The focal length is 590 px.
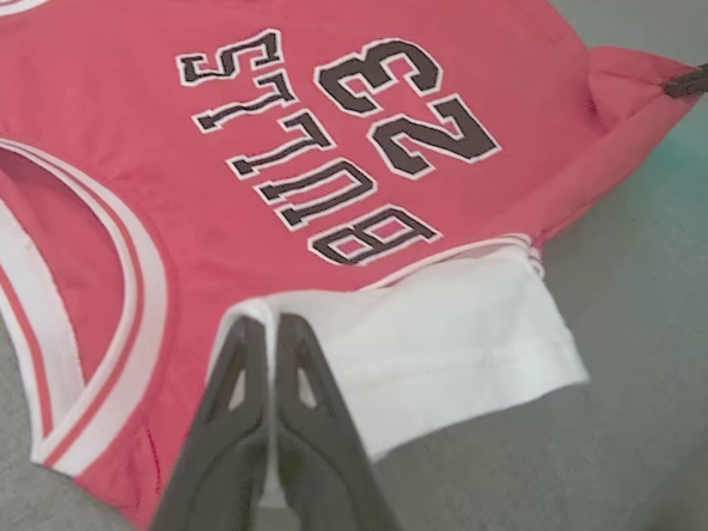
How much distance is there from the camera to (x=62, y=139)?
0.798 ft

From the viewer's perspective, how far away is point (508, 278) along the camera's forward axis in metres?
0.169

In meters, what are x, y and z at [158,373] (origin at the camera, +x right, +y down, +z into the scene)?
(-0.072, 0.040, 0.208)

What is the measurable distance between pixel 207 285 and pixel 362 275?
0.069m

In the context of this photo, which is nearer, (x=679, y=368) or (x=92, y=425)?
(x=92, y=425)

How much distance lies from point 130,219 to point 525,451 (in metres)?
0.199

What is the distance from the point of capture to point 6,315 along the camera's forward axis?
19.7 cm

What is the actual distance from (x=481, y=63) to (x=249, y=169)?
7.60 inches

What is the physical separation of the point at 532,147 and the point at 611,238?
69mm

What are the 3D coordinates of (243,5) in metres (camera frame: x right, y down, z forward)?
(-0.065, -0.152, 0.339)

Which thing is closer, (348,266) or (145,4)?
(348,266)

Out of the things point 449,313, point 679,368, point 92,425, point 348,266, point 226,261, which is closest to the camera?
point 449,313

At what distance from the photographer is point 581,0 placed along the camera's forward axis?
1.693 ft

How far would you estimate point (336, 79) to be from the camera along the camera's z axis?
0.330 metres

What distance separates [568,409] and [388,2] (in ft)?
0.894

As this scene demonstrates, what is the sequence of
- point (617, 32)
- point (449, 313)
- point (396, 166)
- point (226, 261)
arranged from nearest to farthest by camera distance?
1. point (449, 313)
2. point (226, 261)
3. point (396, 166)
4. point (617, 32)

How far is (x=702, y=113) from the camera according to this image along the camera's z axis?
0.488 m

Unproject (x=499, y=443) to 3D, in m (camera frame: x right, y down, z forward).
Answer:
(0.063, 0.078, 0.264)

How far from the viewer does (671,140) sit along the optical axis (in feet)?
1.461

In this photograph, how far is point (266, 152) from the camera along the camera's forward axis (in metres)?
0.281

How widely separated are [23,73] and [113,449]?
0.600 ft

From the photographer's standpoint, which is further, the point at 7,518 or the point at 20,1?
the point at 20,1

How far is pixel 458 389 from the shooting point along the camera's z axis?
0.141m
